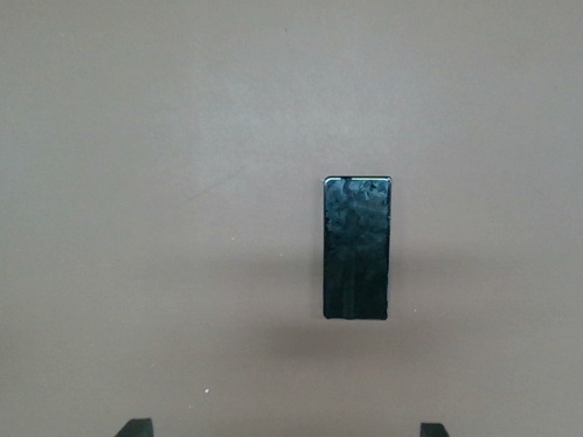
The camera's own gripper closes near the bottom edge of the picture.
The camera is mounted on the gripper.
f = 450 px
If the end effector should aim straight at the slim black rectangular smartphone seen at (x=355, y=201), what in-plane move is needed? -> right by 5.1 cm, then up by 9.3 cm
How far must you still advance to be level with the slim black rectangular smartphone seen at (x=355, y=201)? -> 33.0 cm
